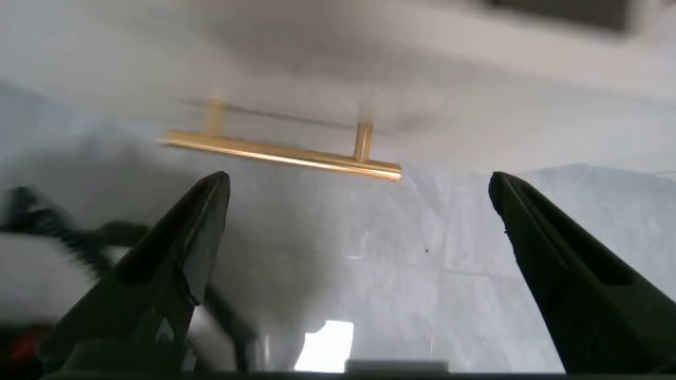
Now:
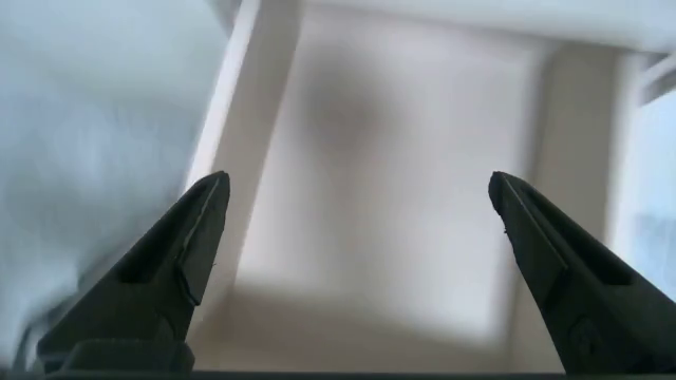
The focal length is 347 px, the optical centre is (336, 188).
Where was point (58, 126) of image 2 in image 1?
out of view
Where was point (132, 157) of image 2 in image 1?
out of view
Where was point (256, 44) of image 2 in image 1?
out of view
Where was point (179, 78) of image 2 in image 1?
out of view
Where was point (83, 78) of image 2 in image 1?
out of view
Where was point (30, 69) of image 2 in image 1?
out of view
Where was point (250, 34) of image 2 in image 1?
out of view
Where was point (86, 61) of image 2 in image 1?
out of view
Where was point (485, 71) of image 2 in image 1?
out of view
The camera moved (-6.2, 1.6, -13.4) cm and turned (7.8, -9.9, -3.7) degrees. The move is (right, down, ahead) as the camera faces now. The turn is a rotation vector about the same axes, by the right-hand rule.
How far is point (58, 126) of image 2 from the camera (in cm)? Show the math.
In image 1: out of view, so can't triangulate
Depth by eye: about 86.0 cm
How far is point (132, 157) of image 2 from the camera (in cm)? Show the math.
In image 1: out of view, so can't triangulate
Depth by eye: about 83.8 cm
